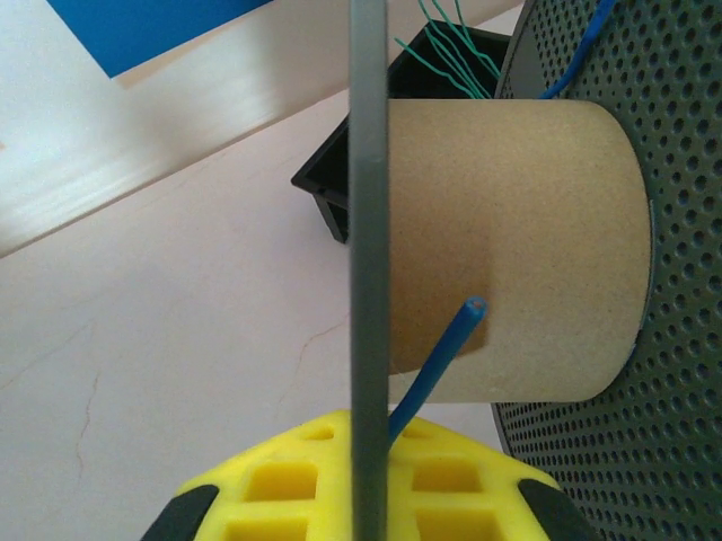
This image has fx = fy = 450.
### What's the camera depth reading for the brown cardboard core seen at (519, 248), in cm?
9.1

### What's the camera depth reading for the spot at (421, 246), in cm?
9.1

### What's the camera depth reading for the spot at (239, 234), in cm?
47.4

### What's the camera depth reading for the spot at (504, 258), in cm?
9.2

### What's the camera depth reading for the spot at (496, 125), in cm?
9.9

